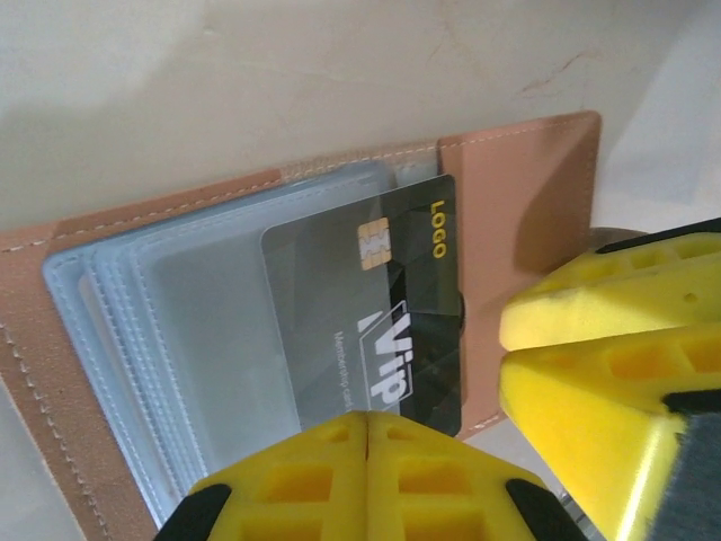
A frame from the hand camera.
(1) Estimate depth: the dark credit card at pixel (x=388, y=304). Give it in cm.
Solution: 12.0 cm, roughly.
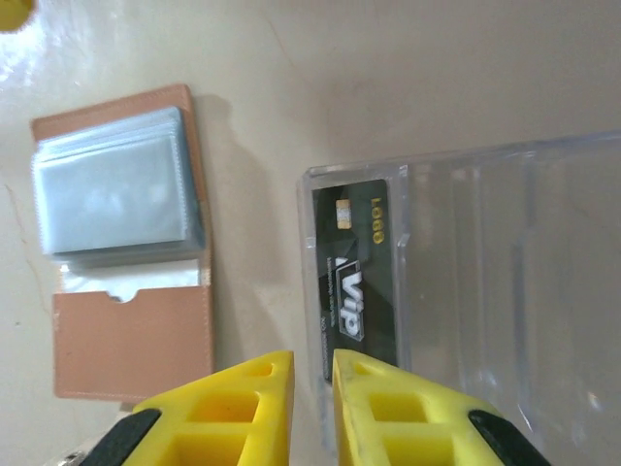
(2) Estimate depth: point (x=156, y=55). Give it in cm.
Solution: 19.4 cm, roughly.
